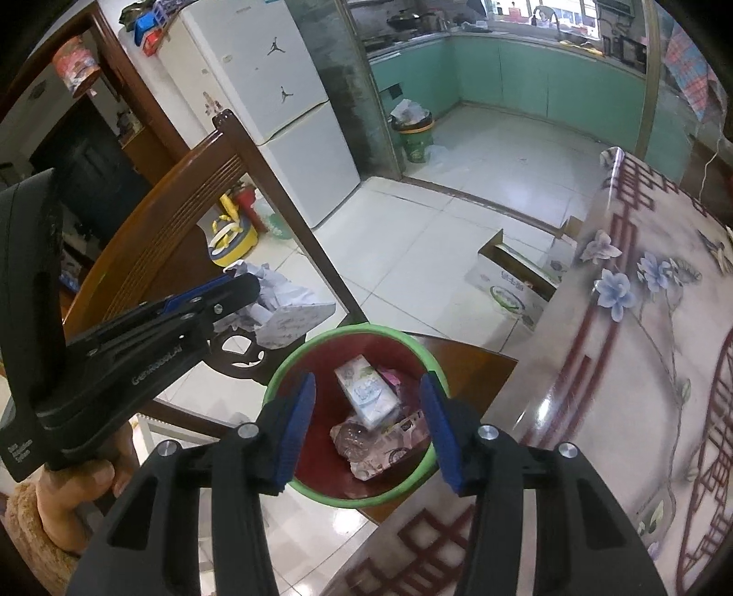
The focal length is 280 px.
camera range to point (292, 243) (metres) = 1.58
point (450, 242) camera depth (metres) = 1.26
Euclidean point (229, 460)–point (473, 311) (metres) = 1.09
